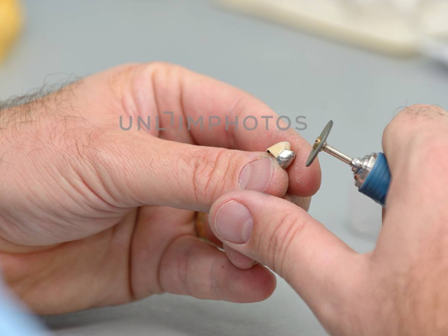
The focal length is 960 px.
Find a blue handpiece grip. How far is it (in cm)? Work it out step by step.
Location: (377, 181)
Edges: (374, 200), (383, 154)
Size in pixels = sqrt((383 - 374)**2 + (200 - 154)**2) = 47 px
Actual size ~ 1.7 cm
Distance = focal length * actual size / size in pixels = 960 * 1.7 / 47 = 34.7 cm
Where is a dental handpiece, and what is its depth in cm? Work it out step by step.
Location: (361, 168)
Edges: (317, 138), (387, 188)
Size in pixels = sqrt((387 - 317)**2 + (188 - 138)**2) = 86 px
Actual size ~ 3.2 cm
Distance = focal length * actual size / size in pixels = 960 * 3.2 / 86 = 35.7 cm
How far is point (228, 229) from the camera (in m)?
0.37
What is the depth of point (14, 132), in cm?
41.3
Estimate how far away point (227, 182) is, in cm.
37.7
